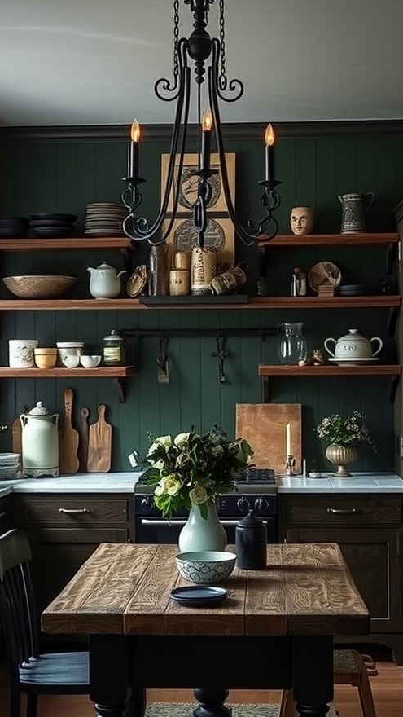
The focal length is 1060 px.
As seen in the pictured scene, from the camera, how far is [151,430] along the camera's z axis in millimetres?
5813

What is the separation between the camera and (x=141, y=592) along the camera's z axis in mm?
3192

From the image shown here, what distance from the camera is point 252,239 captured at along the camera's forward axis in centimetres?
335

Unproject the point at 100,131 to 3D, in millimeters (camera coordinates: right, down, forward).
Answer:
(-554, -1244, 5777)

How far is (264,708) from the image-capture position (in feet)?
14.9

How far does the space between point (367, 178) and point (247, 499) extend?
6.25 feet

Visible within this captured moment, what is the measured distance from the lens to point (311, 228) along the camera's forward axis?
18.4 ft

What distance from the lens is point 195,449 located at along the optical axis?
3352mm

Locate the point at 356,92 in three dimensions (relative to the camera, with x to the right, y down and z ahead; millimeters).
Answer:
(748, -1286, 5103)

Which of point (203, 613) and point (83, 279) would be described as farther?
point (83, 279)

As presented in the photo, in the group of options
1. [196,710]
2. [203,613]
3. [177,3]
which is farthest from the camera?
[196,710]

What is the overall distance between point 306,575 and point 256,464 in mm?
2271

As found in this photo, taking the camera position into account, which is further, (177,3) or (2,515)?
(2,515)

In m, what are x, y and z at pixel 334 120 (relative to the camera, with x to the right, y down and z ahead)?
(0.72, -1.28, 5.70)

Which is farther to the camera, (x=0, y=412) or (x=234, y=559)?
(x=0, y=412)

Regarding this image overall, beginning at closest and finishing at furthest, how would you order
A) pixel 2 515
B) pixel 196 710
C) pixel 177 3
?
pixel 177 3, pixel 196 710, pixel 2 515

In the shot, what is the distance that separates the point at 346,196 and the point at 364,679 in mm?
2770

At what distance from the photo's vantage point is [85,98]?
17.0ft

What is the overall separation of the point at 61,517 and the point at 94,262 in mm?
1446

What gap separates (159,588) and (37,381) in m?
2.78

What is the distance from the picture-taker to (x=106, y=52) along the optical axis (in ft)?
14.4

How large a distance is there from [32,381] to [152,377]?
676 mm

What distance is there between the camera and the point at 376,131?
572cm
